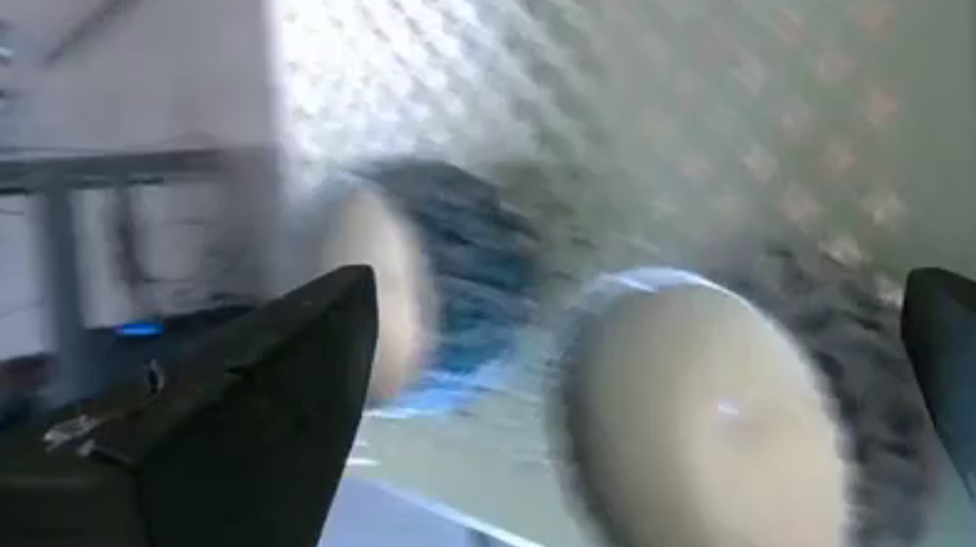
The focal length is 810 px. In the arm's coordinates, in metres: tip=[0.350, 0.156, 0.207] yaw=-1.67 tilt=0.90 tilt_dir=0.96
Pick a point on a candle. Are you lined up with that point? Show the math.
Candle: pixel (704, 446)
Spot straight below the gripper: (718, 310)
Offset right in the image ≈ -0.004 m
Offset up in the image ≈ -0.020 m
Image right, in the arm's axes = (cos(yaw), sin(yaw)) = (cos(-1.67), sin(-1.67)) = (-0.099, -0.995)
Image up, in the arm's axes = (-sin(yaw), cos(yaw)) = (0.995, -0.099)
Move = offset right * image right + offset up * image up = -0.004 * (-0.099, -0.995) + (-0.020) * (0.995, -0.099) = (-0.020, 0.006) m
Goal = tip + move = (0.350, 0.156) + (-0.020, 0.006) = (0.330, 0.162) m
Distance to move = sqrt((-0.020)^2 + 0.006^2) = 0.021 m
Lined up (within 0.02 m)? 0.021 >= 0.02, so no
